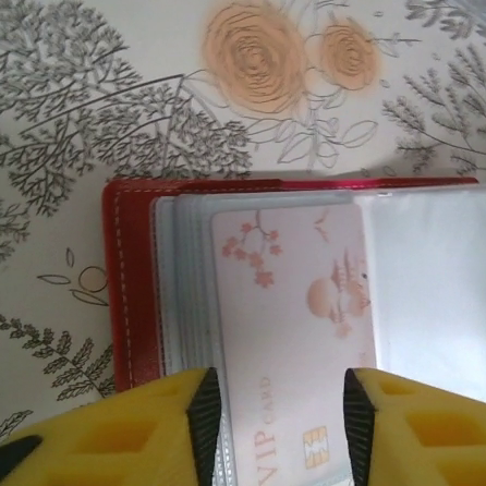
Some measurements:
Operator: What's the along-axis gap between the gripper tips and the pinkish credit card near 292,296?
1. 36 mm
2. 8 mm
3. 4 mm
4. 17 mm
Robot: 1. 36 mm
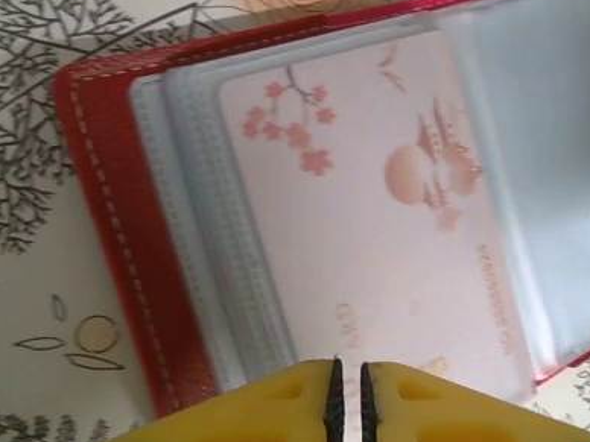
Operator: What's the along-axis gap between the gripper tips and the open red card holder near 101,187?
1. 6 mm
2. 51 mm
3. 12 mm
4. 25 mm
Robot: 4. 25 mm
